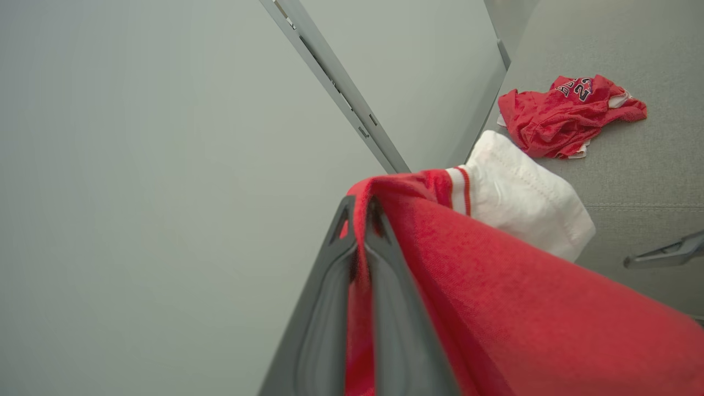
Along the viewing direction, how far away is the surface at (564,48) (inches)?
Roughly 24.8 inches.
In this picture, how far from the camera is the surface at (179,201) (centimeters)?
Roughly 42.1 centimeters.
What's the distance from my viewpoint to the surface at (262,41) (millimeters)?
Roughly 528 millimeters.
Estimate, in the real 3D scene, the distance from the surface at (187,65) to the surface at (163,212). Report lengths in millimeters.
Roughly 242 millimeters.
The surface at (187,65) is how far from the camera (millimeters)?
Roughly 434 millimeters.
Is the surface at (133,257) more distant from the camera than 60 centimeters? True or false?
False.
